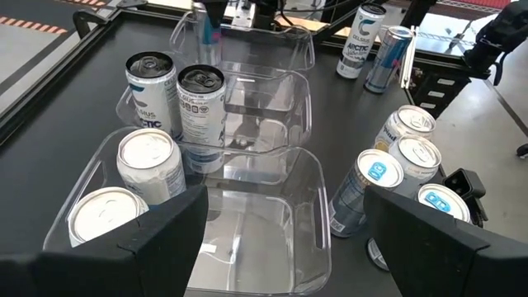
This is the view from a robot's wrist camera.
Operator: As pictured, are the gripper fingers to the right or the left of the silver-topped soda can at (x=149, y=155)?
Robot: right
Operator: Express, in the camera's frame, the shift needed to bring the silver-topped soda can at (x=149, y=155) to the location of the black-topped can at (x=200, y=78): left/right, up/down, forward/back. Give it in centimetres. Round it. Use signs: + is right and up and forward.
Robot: 4, 9, 3
